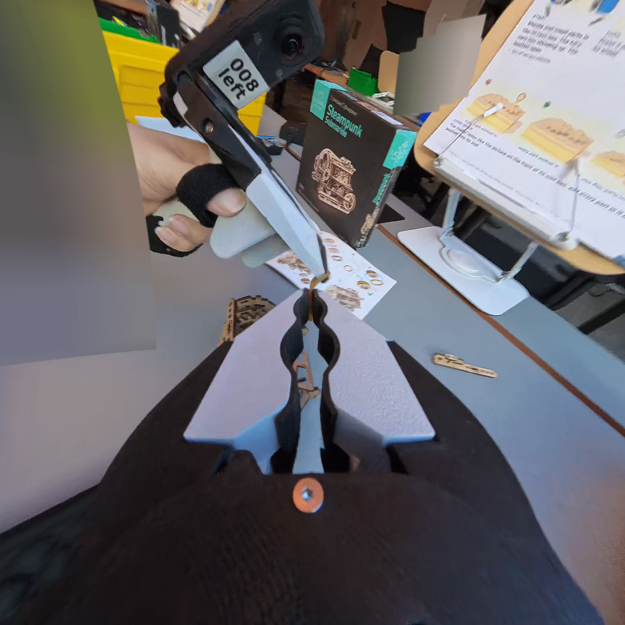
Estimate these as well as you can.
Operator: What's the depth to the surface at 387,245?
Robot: about 47.4 cm
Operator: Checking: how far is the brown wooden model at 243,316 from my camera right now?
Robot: about 20.1 cm
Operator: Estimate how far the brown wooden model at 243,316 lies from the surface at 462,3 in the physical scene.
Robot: about 602.8 cm
